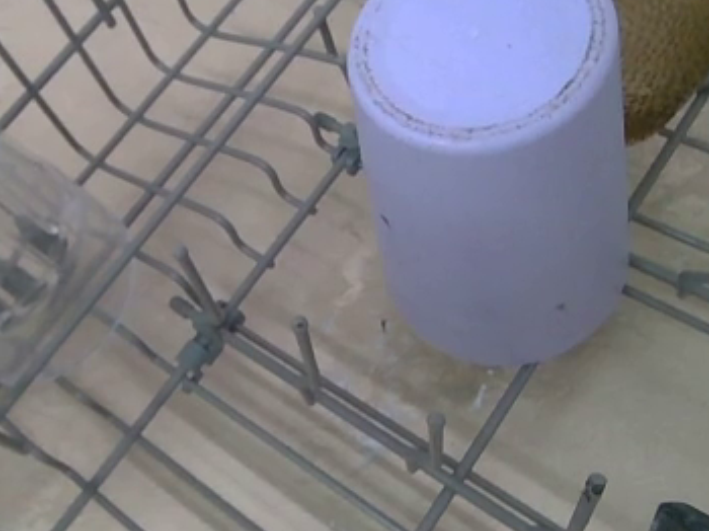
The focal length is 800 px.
the spot at (274, 475) depth value = 0.318 metres
camera-nearest of the dish rack @ (213, 327) and the lavender cup @ (491, 155) = the lavender cup
the lavender cup @ (491, 155) → the dish rack @ (213, 327) length = 0.157 metres
proximity winner the spot at (432, 5) vs the spot at (612, 201) = the spot at (432, 5)
measured distance the spot at (100, 19) to the spot at (169, 442) = 0.188 metres
estimated depth of the spot at (100, 19) = 0.342 metres
depth at the spot at (355, 404) = 0.300 metres
